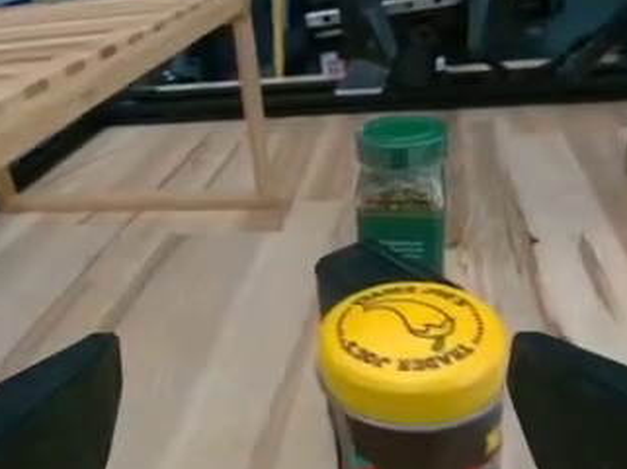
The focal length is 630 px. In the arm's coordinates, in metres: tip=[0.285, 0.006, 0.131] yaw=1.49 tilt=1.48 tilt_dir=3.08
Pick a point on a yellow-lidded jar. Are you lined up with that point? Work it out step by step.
Yellow-lidded jar: pixel (415, 341)
Spot straight below the gripper: below the image
Error right in the image: about 0.030 m
Error up in the image: about 0.045 m
Image right, in the arm's axes = (cos(yaw), sin(yaw)) = (cos(1.49), sin(1.49)) = (0.081, 0.997)
Image up, in the arm's axes = (-sin(yaw), cos(yaw)) = (-0.997, 0.081)
Move = error right * image right + error up * image up = 0.030 * (0.081, 0.997) + 0.045 * (-0.997, 0.081) = (-0.042, 0.034) m
New position = tip + move = (0.285, 0.006) + (-0.042, 0.034) = (0.243, 0.040) m
Length of the move = sqrt((-0.042)^2 + 0.034^2) = 0.054 m
Lined up (within 0.02 m)? 0.054 >= 0.02, so no
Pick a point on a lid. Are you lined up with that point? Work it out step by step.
Lid: pixel (401, 141)
Spot straight below the gripper: below the image
Error right in the image: about 0.060 m
Error up in the image: about 0.200 m
Image right, in the arm's axes = (cos(yaw), sin(yaw)) = (cos(1.49), sin(1.49)) = (0.081, 0.997)
Image up, in the arm's axes = (-sin(yaw), cos(yaw)) = (-0.997, 0.081)
Move = error right * image right + error up * image up = 0.060 * (0.081, 0.997) + 0.200 * (-0.997, 0.081) = (-0.195, 0.076) m
New position = tip + move = (0.285, 0.006) + (-0.195, 0.076) = (0.090, 0.082) m
Length of the move = sqrt((-0.195)^2 + 0.076^2) = 0.209 m
Lined up (within 0.02 m)? 0.209 >= 0.02, so no
